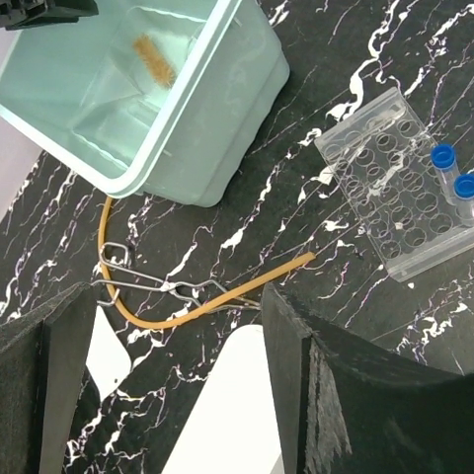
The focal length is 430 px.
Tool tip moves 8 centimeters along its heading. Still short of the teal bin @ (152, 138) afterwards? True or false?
True
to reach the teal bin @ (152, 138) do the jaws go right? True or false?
False
